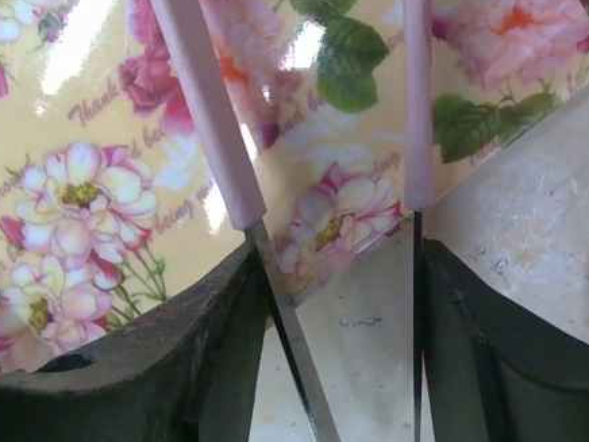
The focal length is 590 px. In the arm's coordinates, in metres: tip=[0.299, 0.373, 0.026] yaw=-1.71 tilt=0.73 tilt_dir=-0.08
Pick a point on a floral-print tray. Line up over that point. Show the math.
Floral-print tray: at (0, 175)
Going straight down, the gripper lands at: (346, 246)
Offset right in the picture ≈ -0.092 m
Offset up in the picture ≈ 0.018 m
Picture right, in the arm's axes = (cos(yaw), sin(yaw)) = (cos(-1.71), sin(-1.71)) = (-0.139, -0.990)
Picture up, in the arm's axes = (-sin(yaw), cos(yaw)) = (0.990, -0.139)
Move = offset right · picture right + offset up · picture up = -0.092 · (-0.139, -0.990) + 0.018 · (0.990, -0.139) = (0.031, 0.089) m
Goal = tip + move = (0.299, 0.373) + (0.031, 0.089) = (0.330, 0.462) m
Distance to move = √(0.031² + 0.089²) = 0.094 m
Lined up already (within 0.02 m)? 0.094 ≥ 0.02, so no
